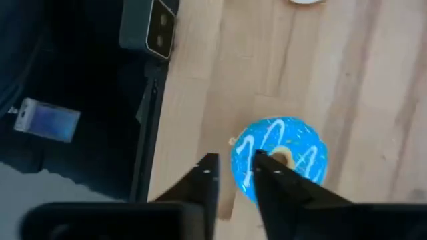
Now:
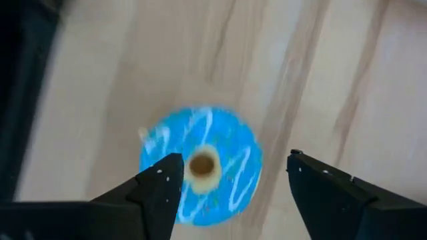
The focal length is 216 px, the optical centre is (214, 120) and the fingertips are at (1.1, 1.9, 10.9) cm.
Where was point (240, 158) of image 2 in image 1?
[309, 155]
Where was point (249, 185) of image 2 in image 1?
[318, 175]
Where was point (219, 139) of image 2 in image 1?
[290, 141]
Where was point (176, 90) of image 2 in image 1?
[251, 106]
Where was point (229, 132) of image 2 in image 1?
[298, 135]
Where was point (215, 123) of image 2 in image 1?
[286, 129]
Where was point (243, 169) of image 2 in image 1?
[311, 163]
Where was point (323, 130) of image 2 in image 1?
[384, 126]
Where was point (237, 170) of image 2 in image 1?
[307, 164]
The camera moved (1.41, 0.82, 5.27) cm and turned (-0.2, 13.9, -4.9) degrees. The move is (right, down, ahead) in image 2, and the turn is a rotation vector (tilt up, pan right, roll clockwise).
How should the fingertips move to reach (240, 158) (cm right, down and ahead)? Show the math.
Same point in image 1: (309, 155)
Lens distortion: small
Corrected for the turn = (309, 155) rotated by (0.2, -13.9, 4.9) degrees = (249, 157)
Shift in x = 249 − 240 = 9 px, too small to triangulate
Depth by eye ≈ 13.8 cm
Right of the camera = (x − centre x) × depth ÷ focal length = (240 − 214) × 13.8 ÷ 216 = 1.7 cm
Down from the camera = (y − centre y) × depth ÷ focal length = (158 − 120) × 13.8 ÷ 216 = 2.4 cm
From the fingertips = (right, down, depth) − fingertips = (1.7, 2.4, 13.8) − (1.1, 1.9, 10.9) = (0.6, 0.5, 2.9) cm
If I closed now, would that point be between the fingertips? no
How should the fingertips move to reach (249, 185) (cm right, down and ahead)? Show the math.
Same point in image 1: (318, 175)
Lens distortion: small
Corrected for the turn = (318, 175) rotated by (0.2, -13.9, 4.9) degrees = (255, 176)
Shift in y = 176 − 185 = -9 px, too small to triangulate
Depth by eye ≈ 14.0 cm
Right of the camera = (x − centre x) × depth ÷ focal length = (249 − 214) × 14.0 ÷ 216 = 2.3 cm
Down from the camera = (y − centre y) × depth ÷ focal length = (185 − 120) × 14.0 ÷ 216 = 4.2 cm
From the fingertips = (right, down, depth) − fingertips = (2.3, 4.2, 14.0) − (1.1, 1.9, 10.9) = (1.2, 2.3, 3.1) cm
If I closed now, would that point be between the fingertips? no
